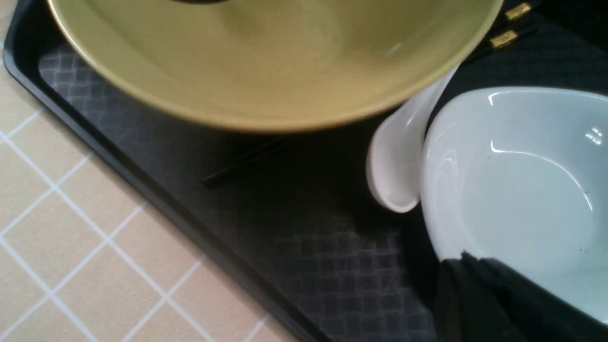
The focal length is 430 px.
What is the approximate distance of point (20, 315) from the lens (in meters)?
0.227

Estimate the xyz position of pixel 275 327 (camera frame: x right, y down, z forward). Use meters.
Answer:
(-0.019, 0.077, 0.224)

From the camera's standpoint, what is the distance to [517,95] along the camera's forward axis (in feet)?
0.786

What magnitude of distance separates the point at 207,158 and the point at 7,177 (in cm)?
11.8

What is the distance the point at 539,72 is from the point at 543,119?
0.173 ft

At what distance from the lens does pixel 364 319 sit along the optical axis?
8.79 inches

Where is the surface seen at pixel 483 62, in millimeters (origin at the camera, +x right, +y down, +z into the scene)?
(111, -76, 282)

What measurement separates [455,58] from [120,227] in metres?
0.197

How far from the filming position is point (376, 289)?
0.229 metres

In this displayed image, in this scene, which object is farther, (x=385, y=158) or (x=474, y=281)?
(x=385, y=158)

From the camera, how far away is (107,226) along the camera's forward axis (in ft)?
0.801

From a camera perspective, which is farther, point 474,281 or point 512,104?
point 512,104

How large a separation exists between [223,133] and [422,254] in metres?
0.136

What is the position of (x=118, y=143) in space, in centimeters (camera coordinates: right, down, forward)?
(-11.7, -2.1, 26.0)

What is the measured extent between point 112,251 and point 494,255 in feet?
0.679

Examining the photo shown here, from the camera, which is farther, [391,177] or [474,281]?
[391,177]

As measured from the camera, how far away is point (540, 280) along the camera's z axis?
0.735 ft

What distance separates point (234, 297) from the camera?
9.03 inches

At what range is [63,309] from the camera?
22.8cm

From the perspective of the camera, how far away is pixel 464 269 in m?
0.102
